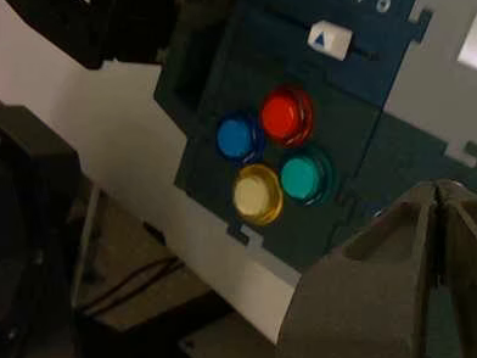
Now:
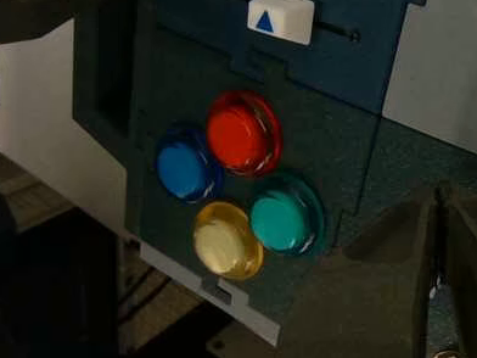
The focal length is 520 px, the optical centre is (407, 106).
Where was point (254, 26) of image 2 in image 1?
[312, 42]
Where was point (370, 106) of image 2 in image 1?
[376, 104]
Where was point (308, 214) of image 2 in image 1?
[322, 176]
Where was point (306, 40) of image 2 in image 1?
[342, 57]
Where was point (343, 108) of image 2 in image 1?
[358, 104]
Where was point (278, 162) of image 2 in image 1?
[307, 137]
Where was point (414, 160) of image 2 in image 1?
[400, 141]
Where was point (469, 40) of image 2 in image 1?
[444, 67]
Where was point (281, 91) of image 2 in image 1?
[318, 90]
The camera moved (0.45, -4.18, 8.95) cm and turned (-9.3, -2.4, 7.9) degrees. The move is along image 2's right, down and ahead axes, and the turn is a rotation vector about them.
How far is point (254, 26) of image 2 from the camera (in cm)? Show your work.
Same point in image 1: (312, 42)
Lens distortion: small
Corrected for the turn = (312, 42) rotated by (9.3, 2.4, -7.9) degrees = (318, -32)
Shift in x = 318 - 254 = 64 px
Pixels from centre = 318 - 407 = -89 px
Depth = (focal length * move right - pixels from centre * move ahead) / shift = (520 * 0.45 - (-89) * 8.95) / 64 = (234 - (-796.55)) / 64 = 1030.55 / 64 = 16.1 cm
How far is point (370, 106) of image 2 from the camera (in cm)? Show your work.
Same point in image 1: (376, 104)
Lens distortion: small
Corrected for the turn = (376, 104) rotated by (9.3, 2.4, -7.9) degrees = (392, 22)
Shift in y = 22 - 106 = -84 px
Pixels from centre = 22 - 106 = -84 px
Depth = (focal length * move down - pixels from centre * move ahead) / shift = (520 * (-4.18) - (-84) * 8.95) / (-84) = (-2173.6 - (-751.8)) / (-84) = -1421.8 / (-84) = 16.9 cm
